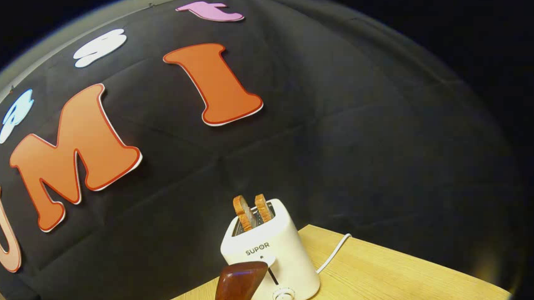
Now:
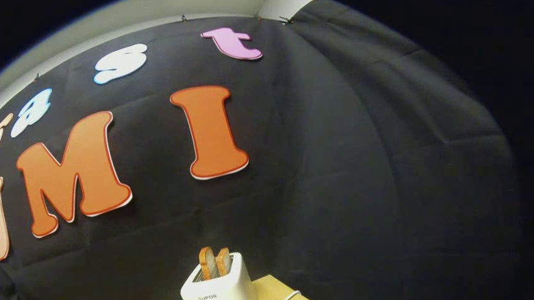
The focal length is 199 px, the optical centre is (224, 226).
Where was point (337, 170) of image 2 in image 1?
[355, 105]
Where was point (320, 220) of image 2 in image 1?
[351, 158]
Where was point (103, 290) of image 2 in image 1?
[129, 273]
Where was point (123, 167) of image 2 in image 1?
[126, 130]
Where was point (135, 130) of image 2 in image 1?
[131, 93]
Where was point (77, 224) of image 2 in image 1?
[86, 203]
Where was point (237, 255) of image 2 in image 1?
[275, 201]
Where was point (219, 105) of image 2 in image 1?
[217, 57]
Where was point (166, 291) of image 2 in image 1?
[201, 260]
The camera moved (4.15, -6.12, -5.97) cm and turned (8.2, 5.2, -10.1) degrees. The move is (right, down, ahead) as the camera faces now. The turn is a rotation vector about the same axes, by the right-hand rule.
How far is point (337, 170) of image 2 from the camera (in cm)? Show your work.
Match in image 1: (355, 105)
Lens distortion: too large to triangulate
Estimated depth ≈ 45.8 cm
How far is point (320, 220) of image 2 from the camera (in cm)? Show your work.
Match in image 1: (351, 158)
Lens distortion: too large to triangulate
Estimated depth ≈ 52.3 cm
